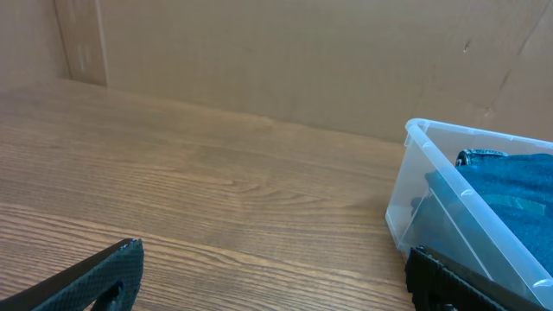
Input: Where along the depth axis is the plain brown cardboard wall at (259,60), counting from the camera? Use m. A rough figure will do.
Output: 0.57 m.
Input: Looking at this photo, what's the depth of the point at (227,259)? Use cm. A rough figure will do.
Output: The camera is 29 cm from the point at (227,259).
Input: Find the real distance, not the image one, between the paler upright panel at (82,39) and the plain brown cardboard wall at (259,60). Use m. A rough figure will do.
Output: About 0.38 m apart.
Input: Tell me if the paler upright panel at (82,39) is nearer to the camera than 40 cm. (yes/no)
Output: no
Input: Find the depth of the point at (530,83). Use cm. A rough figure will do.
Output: Somewhere near 55 cm.
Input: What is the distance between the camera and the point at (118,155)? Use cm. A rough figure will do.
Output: Roughly 42 cm from the viewpoint.
